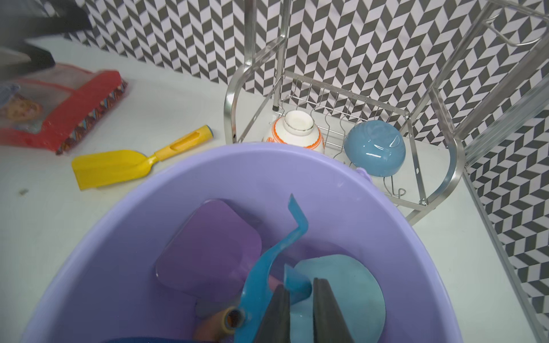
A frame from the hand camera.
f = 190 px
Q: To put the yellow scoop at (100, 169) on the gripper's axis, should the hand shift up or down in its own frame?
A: down
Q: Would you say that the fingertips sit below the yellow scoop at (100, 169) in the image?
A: yes
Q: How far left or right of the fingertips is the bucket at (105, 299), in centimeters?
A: 9.6 centimeters to the left
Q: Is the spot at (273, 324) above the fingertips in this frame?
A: no
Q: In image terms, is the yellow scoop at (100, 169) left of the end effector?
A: yes
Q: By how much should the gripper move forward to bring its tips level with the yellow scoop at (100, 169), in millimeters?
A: ~209 millimeters
